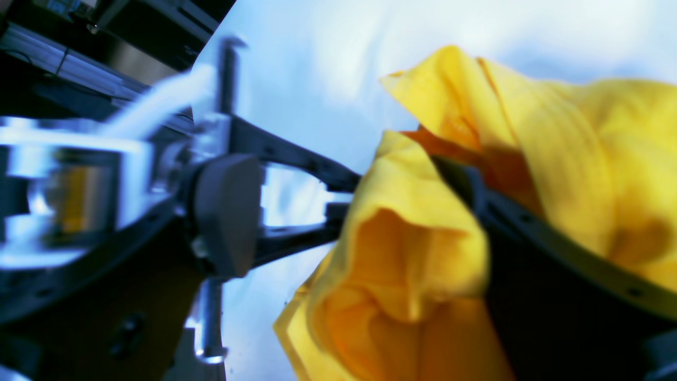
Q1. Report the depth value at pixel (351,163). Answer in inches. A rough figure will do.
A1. about 11 inches

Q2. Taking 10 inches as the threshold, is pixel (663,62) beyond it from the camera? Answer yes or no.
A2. no

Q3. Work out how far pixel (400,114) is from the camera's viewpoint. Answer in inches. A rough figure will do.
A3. about 10 inches

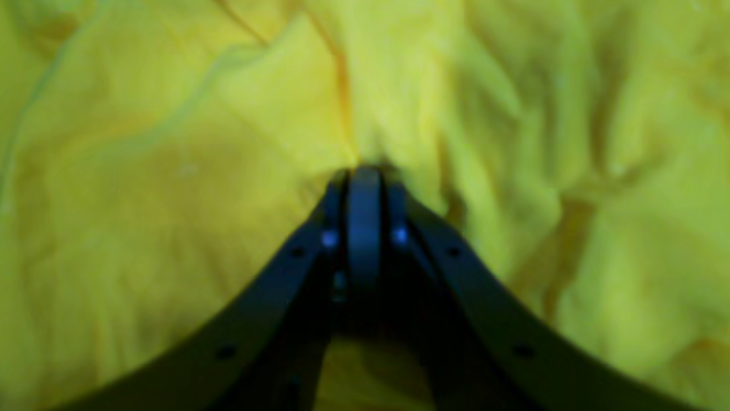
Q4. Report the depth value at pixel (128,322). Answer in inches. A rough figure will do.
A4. about 5 inches

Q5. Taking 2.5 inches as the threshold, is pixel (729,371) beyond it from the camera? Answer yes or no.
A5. yes

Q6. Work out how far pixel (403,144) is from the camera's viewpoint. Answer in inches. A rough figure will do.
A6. about 5 inches

